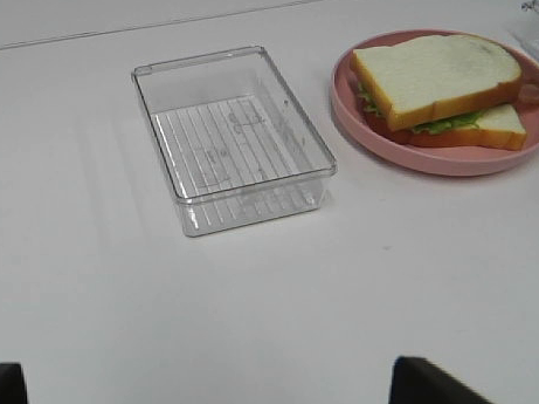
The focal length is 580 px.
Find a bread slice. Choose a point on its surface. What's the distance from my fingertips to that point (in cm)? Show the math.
Where the fingertips would meet: at (205, 399), depth ≈ 12.1 cm
Bread slice: at (422, 80), depth ≈ 52.2 cm
Forward = object depth − fingertip depth = 52.2 − 12.1 = 40.1 cm
Right of the fingertips ≈ 19.4 cm
Down from the fingertips ≈ -18.2 cm
Total distance = √(forward² + right² + down²) = √(40.1² + 19.4² + (-18.2)²) = 48.1 cm
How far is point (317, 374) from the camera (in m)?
0.391
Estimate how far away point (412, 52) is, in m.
0.551
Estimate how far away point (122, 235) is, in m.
0.476
